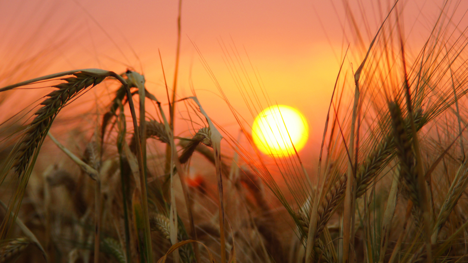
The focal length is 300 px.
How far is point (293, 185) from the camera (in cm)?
30.9
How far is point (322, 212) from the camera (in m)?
0.262
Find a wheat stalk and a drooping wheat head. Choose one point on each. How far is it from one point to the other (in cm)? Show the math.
Wheat stalk: pixel (405, 155), depth ≈ 20.3 cm
Drooping wheat head: pixel (49, 116), depth ≈ 22.0 cm
Difference in the image plane ≈ 25.5 cm
Depth difference = 22.0 - 20.3 = 1.7 cm
Straight-line distance = sqrt(difference in the image plane^2 + depth difference^2) = sqrt(25.5^2 + 1.7^2) = 25.6 cm
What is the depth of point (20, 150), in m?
0.226
